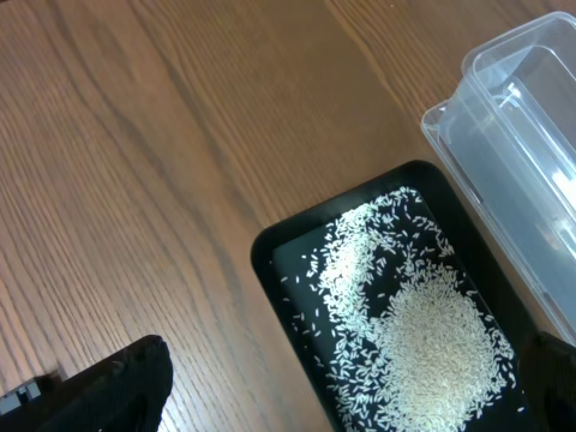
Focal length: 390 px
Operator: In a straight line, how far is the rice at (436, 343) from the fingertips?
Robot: 27.5 cm
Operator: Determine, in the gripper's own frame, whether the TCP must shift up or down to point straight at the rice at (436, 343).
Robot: down
